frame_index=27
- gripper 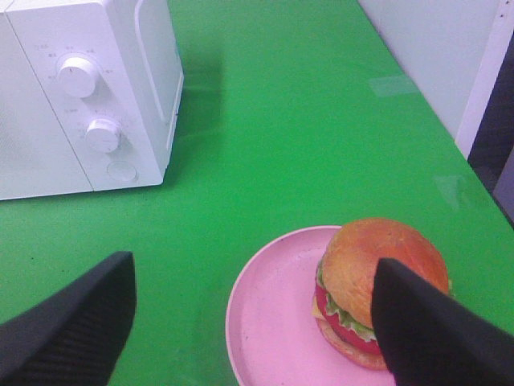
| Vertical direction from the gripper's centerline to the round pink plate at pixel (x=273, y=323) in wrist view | down |
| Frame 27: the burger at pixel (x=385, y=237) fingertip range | 24 cm |
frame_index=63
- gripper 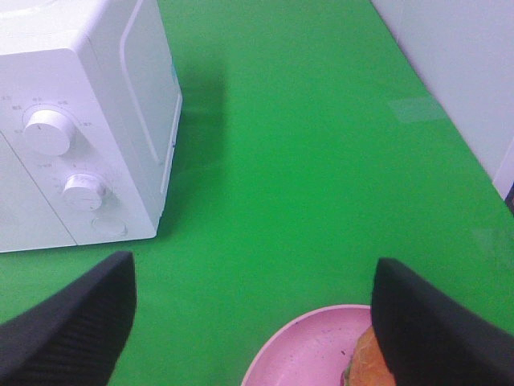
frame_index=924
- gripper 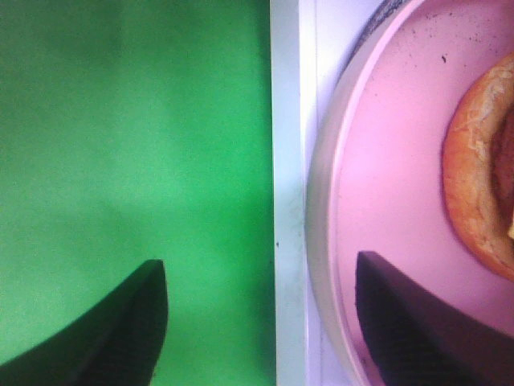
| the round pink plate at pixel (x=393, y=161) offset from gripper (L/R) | right by 7 cm |
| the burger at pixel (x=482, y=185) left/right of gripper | right |
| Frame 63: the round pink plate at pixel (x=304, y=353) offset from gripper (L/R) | right by 5 cm |
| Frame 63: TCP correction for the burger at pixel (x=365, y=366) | right by 8 cm, down by 14 cm |
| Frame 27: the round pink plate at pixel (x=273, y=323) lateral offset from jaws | right by 2 cm |
